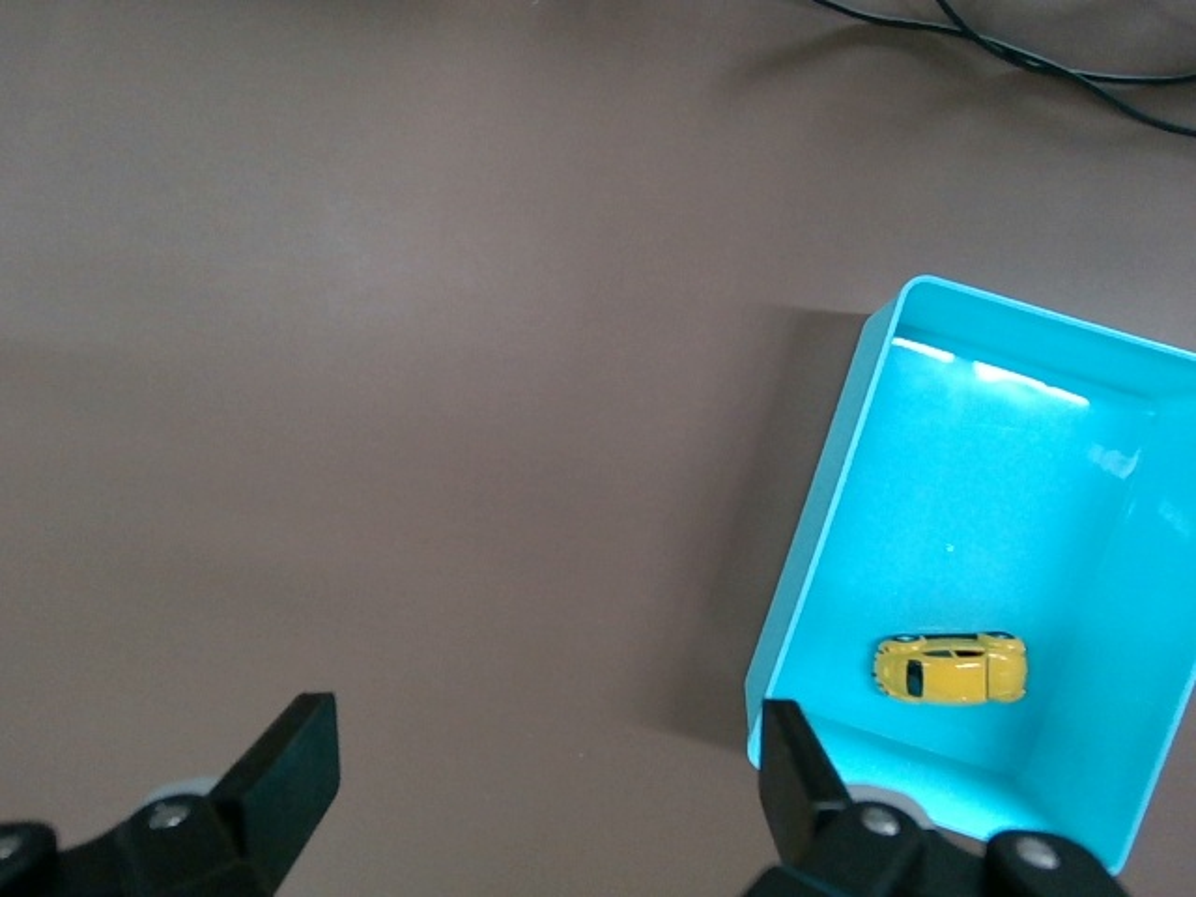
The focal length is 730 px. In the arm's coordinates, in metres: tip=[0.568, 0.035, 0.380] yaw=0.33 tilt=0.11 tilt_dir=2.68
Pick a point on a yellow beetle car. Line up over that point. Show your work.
Yellow beetle car: pixel (974, 668)
Where the gripper would land: (622, 509)
Error right in the image: about 0.248 m
Error up in the image: about -0.109 m
Image right, in the arm's axes = (cos(yaw), sin(yaw)) = (cos(0.33), sin(0.33)) = (0.946, 0.324)
Image up, in the arm's axes = (-sin(yaw), cos(yaw)) = (-0.324, 0.946)
Move = error right * image right + error up * image up = 0.248 * (0.946, 0.324) + (-0.109) * (-0.324, 0.946) = (0.270, -0.023) m
Goal = tip + move = (0.568, 0.035) + (0.270, -0.023) = (0.838, 0.012) m
Length of the move = sqrt(0.270^2 + (-0.023)^2) = 0.271 m
Lined up before the move (within 0.02 m)? 0.271 >= 0.02, so no
